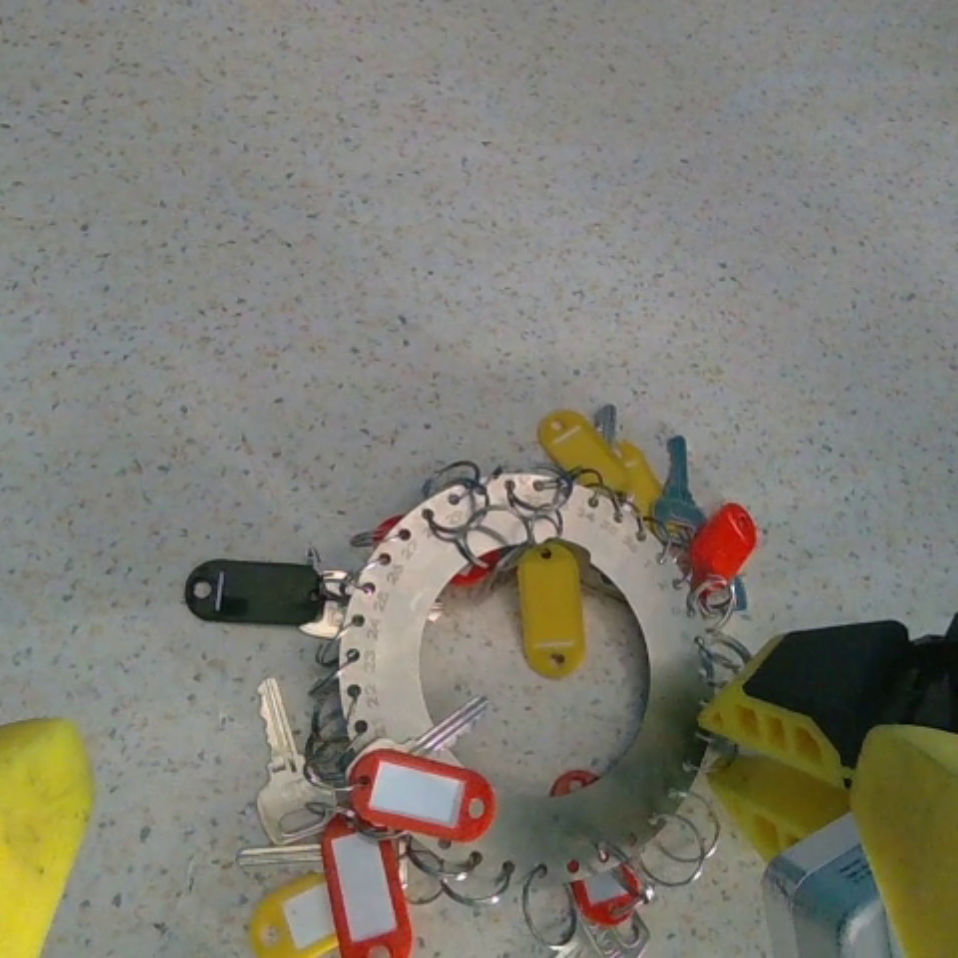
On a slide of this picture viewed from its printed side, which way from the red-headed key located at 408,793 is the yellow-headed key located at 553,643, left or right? right
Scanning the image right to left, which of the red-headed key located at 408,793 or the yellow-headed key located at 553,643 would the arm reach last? the red-headed key
